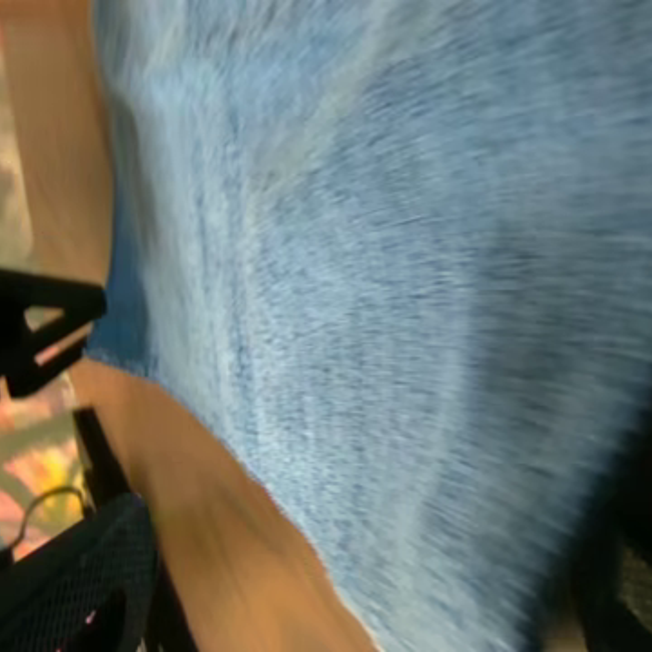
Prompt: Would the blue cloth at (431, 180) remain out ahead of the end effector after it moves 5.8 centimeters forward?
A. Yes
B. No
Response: B

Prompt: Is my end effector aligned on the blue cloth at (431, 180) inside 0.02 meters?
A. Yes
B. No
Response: B

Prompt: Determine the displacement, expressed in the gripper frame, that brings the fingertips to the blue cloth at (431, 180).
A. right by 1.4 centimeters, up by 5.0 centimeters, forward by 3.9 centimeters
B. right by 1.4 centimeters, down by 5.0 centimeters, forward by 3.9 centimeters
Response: A

